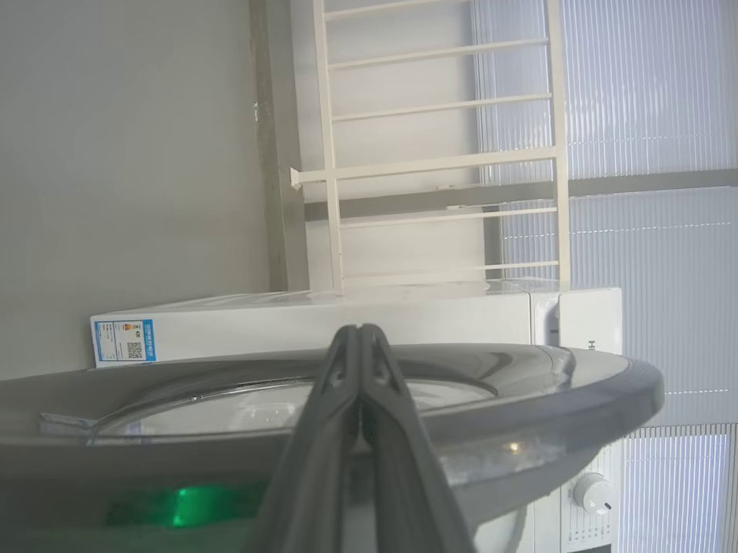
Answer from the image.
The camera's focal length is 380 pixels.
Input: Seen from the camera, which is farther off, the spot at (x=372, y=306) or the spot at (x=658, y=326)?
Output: spot at (x=658, y=326)
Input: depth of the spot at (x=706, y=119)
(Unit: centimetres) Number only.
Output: 108.7
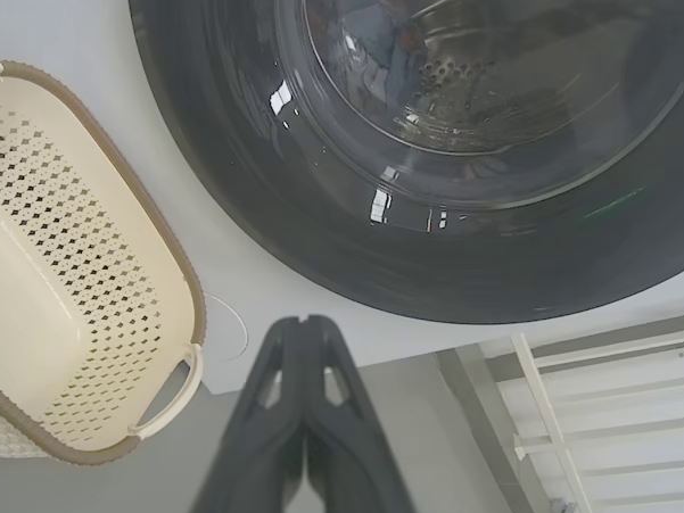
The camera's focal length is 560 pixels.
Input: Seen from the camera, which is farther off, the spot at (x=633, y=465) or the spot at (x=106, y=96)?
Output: spot at (x=633, y=465)
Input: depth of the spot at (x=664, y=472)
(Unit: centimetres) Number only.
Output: 152.1
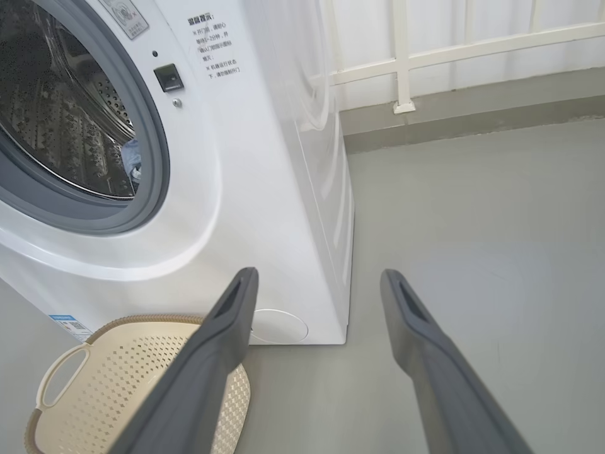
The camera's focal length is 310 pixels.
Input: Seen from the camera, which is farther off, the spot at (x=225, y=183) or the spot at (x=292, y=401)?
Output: spot at (x=292, y=401)
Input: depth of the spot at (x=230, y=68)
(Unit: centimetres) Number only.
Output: 24.9
